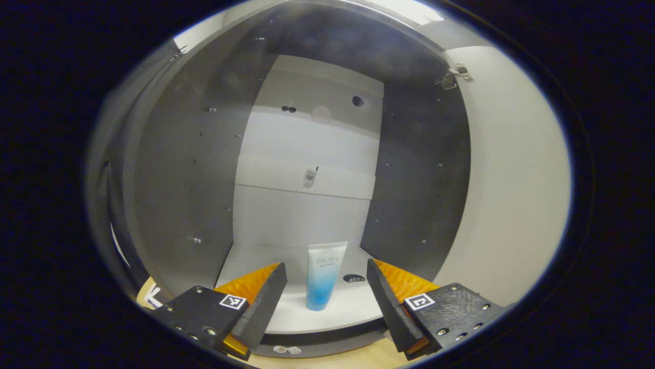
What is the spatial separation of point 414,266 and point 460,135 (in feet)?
1.18

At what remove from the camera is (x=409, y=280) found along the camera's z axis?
0.10 m

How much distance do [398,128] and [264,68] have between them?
0.44 m

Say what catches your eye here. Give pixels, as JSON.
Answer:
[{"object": "cabinet", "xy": [179, 169]}]

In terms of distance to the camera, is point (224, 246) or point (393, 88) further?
point (393, 88)

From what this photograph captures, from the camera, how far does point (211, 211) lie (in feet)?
0.77

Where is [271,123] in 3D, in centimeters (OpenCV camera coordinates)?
(-15.1, -19.9, 40.5)

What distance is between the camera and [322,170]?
1.552ft

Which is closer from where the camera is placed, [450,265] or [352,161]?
[450,265]

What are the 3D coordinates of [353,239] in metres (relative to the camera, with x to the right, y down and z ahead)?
(0.099, 0.210, 0.543)

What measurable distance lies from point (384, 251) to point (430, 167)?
0.979 ft

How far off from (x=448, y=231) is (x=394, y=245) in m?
0.18

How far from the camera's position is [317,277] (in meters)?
0.21

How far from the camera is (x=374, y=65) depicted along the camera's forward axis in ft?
1.32

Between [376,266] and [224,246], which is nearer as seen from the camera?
[376,266]

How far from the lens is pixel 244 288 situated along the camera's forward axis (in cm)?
8.8

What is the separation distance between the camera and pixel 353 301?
0.837 ft

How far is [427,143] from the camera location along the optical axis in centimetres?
33.5
